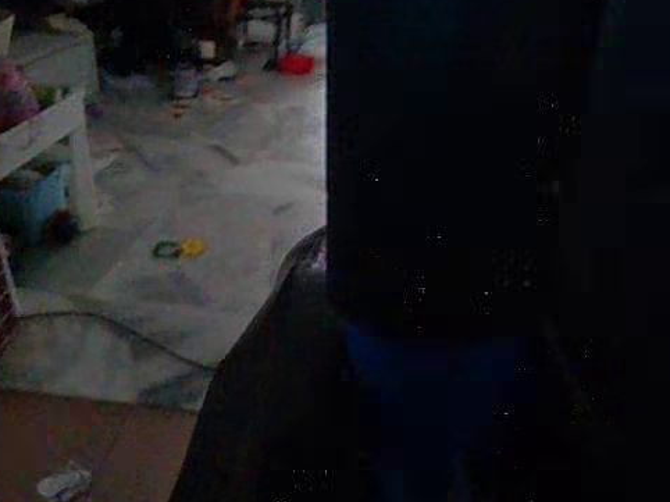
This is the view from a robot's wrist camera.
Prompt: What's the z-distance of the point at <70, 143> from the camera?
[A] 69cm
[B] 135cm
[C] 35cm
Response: B

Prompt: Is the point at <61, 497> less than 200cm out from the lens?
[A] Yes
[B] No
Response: A

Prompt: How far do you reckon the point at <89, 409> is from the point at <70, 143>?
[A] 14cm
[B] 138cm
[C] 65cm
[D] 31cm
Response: C

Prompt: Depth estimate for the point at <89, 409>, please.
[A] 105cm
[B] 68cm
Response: A

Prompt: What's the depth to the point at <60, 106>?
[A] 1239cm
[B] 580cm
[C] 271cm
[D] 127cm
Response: D

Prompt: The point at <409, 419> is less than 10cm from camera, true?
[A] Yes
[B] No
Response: A

